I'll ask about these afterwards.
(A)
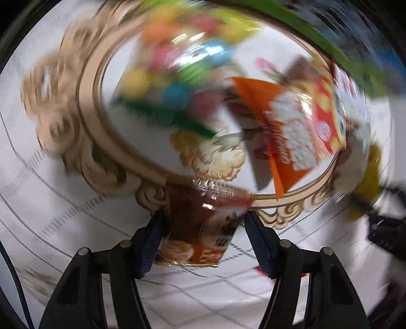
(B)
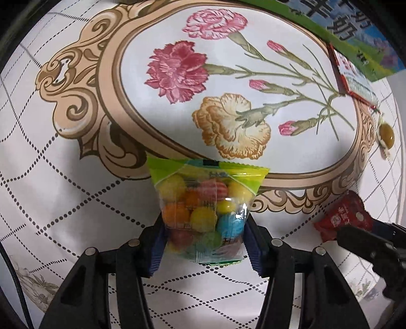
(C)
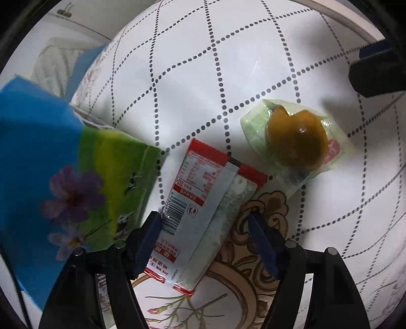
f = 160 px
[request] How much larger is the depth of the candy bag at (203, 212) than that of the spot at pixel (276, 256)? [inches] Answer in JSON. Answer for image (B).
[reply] {"value_in": 1}
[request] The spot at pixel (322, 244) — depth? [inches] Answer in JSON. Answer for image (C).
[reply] {"value_in": 3}
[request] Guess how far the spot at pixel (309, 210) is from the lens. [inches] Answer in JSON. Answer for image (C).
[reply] {"value_in": 3}
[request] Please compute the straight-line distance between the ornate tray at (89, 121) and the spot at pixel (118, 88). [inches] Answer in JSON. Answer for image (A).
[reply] {"value_in": 1}
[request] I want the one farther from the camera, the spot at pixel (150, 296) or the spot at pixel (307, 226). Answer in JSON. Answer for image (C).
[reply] {"value": "spot at pixel (150, 296)"}
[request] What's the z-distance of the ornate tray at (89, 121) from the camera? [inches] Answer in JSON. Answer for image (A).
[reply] {"value_in": 3}
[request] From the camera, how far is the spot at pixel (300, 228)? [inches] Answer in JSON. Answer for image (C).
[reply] {"value_in": 3}
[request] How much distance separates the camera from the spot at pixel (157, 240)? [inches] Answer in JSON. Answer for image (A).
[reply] {"value_in": 3}
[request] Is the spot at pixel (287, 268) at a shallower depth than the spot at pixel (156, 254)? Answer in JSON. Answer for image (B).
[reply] {"value": true}
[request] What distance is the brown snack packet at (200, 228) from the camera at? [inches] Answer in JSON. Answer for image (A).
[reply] {"value_in": 4}
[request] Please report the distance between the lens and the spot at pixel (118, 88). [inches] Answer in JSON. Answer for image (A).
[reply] {"value_in": 3}
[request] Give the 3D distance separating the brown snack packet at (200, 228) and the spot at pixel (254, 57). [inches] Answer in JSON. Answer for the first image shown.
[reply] {"value_in": 5}
